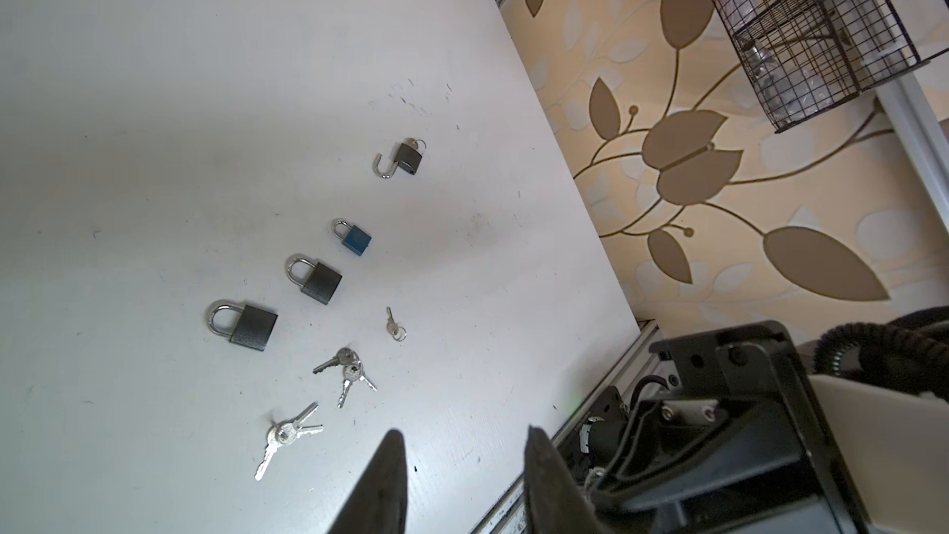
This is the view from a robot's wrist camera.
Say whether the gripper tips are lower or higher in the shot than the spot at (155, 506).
In the shot, the gripper tips appear higher than the spot at (155, 506).
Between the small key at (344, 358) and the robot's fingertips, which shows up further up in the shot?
In the shot, the small key at (344, 358) appears further up.
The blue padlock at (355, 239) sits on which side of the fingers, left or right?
Going by the photo, left.
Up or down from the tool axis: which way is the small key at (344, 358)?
Go down.
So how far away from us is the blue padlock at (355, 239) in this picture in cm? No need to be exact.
It's about 39 cm away.
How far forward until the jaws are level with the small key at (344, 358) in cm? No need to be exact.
Close to 21 cm.
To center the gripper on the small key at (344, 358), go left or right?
Left, as far as I can tell.
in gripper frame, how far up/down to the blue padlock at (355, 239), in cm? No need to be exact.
Move 8 cm down.
